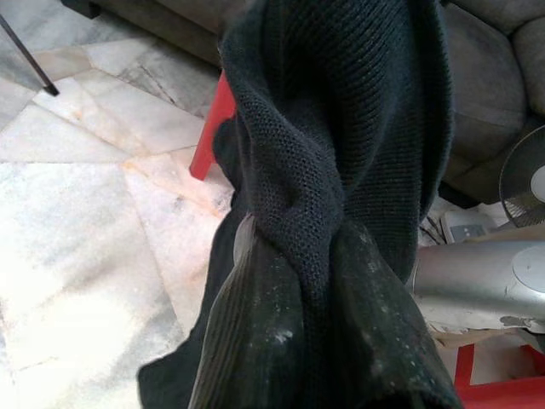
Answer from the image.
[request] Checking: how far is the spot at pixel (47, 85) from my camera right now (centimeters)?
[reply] 94.0cm
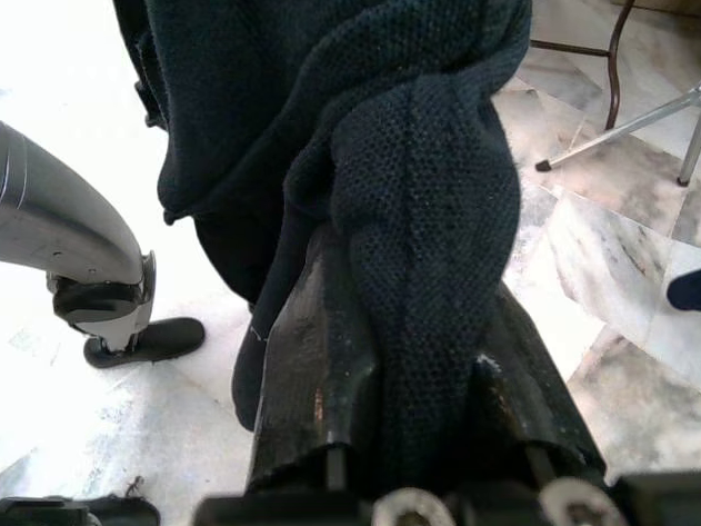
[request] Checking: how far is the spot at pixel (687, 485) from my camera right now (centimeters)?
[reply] 6.0cm
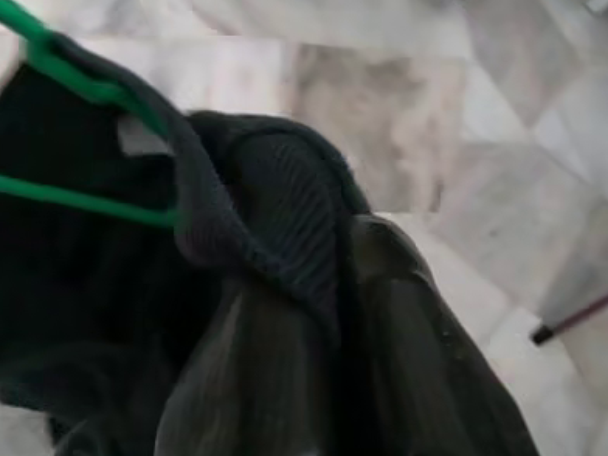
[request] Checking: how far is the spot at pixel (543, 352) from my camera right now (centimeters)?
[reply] 100.6cm
